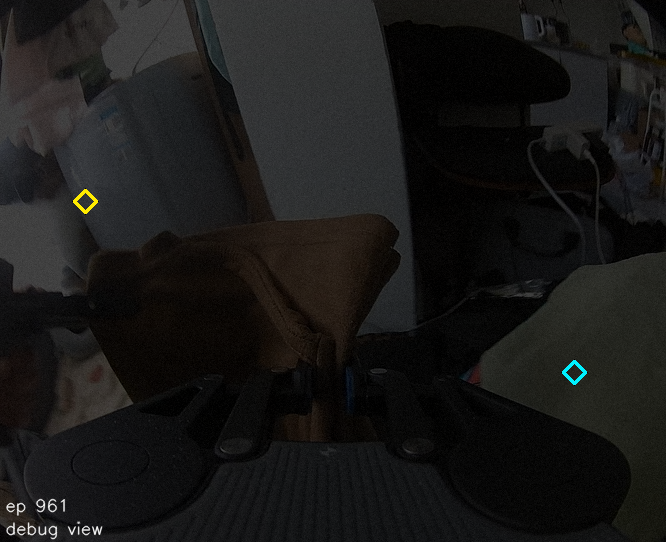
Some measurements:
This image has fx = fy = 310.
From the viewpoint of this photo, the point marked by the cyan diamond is 18.0 cm away.
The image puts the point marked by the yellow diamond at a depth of 73.9 cm.
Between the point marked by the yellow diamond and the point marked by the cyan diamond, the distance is 116.5 cm.
